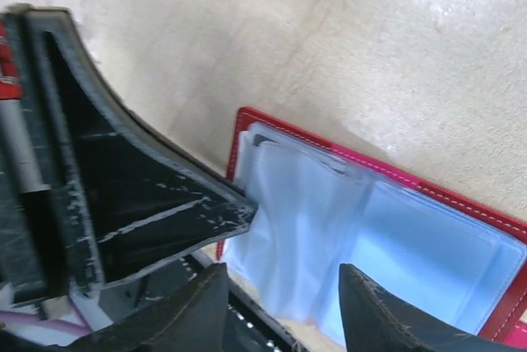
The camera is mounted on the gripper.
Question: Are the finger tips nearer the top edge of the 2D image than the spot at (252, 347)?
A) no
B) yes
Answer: B) yes

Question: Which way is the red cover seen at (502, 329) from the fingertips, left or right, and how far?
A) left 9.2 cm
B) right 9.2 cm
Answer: B) right 9.2 cm

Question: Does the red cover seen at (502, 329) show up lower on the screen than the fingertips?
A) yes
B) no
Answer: A) yes

